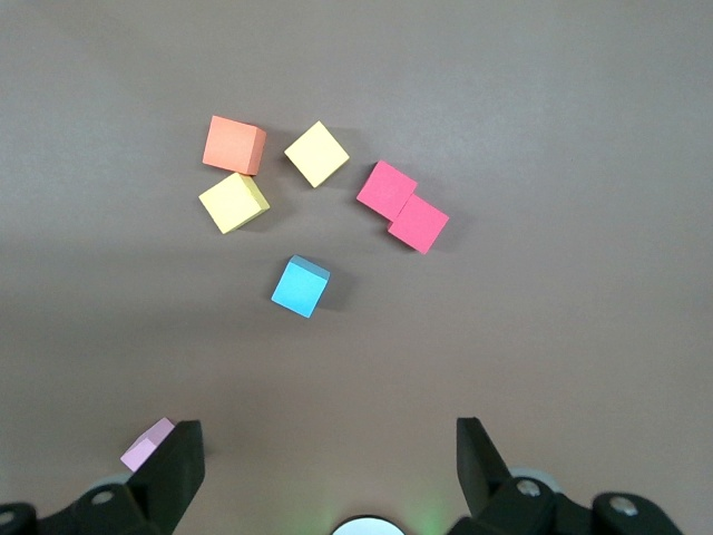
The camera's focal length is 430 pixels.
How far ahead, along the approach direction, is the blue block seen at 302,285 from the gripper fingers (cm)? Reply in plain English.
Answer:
Along where the gripper points, the separation between its tips and the blue block seen at 302,285 is 42.7 cm.
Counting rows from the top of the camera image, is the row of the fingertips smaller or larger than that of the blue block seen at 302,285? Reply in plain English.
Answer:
The row number is larger for the fingertips.
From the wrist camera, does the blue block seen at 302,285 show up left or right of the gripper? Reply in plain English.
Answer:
Relative to the end effector, the blue block seen at 302,285 falls on the left.
